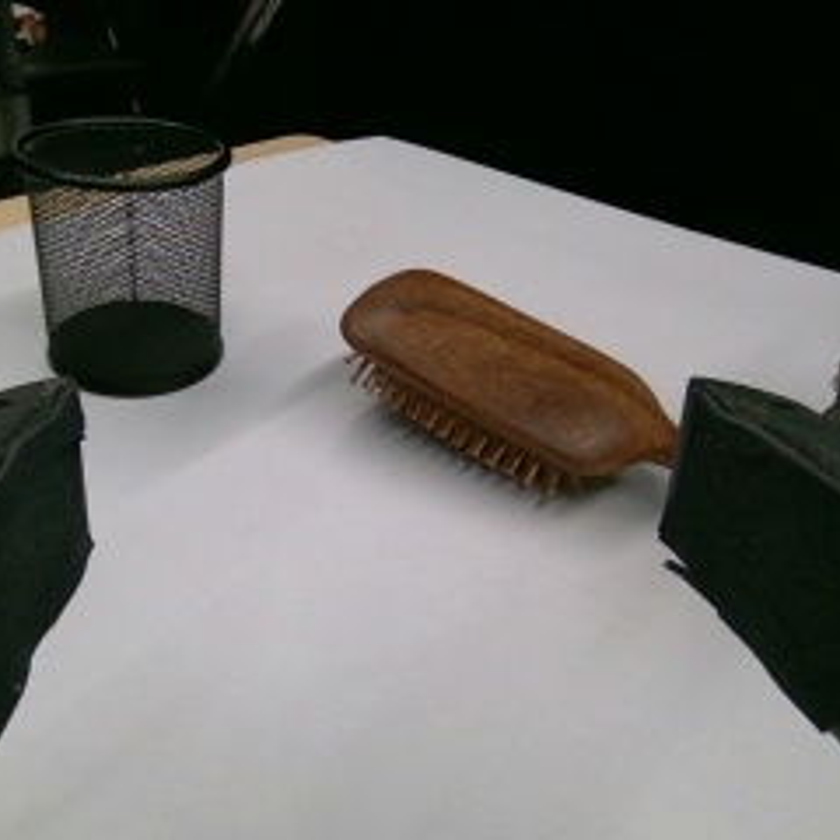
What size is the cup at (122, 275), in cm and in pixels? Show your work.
True size ≈ 12.6 cm
Endpoints: (122, 117), (122, 393)
Apparent size = 393 − 117 = 276 px
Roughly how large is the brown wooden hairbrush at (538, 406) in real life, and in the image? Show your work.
True size ≈ 13.6 cm
Endpoints: (349, 312), (656, 465)
Apparent size = √((656 − 349)² + (465 − 312)²) = 343 px
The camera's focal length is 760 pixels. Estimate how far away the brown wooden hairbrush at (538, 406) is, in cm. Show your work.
Depth = focal length × true size / apparent size = 760 × 13.6 / 343 = 30.1 cm
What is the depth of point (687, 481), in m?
0.095
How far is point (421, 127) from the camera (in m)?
1.171
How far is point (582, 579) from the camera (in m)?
0.274
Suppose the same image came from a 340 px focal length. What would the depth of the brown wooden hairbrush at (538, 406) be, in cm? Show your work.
Depth = focal length × true size / apparent size = 340 × 13.6 / 343 = 13.5 cm
